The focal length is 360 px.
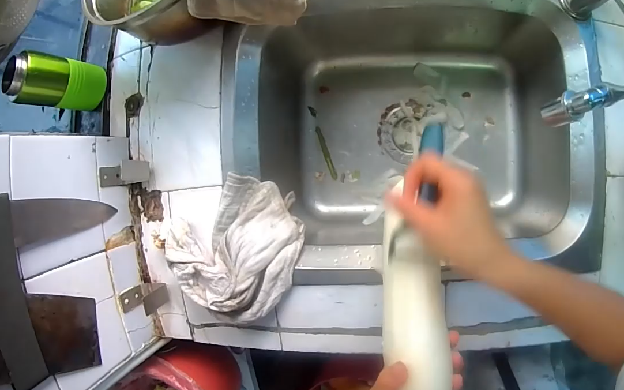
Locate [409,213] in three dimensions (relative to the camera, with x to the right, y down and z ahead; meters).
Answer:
(0.086, 0.016, 0.308)

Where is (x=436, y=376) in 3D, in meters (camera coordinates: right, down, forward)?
(0.107, 0.164, 0.278)

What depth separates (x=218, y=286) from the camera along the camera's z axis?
414mm

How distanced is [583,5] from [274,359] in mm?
990

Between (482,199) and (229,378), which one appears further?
(229,378)

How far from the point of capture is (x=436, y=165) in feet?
0.964

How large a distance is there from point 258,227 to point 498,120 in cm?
45.4

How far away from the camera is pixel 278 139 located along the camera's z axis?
24.21 inches

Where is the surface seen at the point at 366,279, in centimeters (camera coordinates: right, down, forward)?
(6.7, 10.6, 43.4)

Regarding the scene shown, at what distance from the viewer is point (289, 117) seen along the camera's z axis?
0.622 m

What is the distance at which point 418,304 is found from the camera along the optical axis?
31.9 cm

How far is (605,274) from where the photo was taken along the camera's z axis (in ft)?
1.161

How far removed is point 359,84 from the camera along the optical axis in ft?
2.053

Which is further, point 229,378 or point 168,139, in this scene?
point 229,378

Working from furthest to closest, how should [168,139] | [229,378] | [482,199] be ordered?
[229,378]
[168,139]
[482,199]

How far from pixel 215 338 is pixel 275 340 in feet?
0.321

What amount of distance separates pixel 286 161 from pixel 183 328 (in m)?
0.333

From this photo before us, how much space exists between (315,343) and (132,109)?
0.447 meters

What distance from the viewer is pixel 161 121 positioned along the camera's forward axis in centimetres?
49.0

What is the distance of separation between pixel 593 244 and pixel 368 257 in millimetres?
305

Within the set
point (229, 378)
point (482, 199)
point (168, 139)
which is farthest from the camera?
point (229, 378)

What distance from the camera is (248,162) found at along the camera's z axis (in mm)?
468
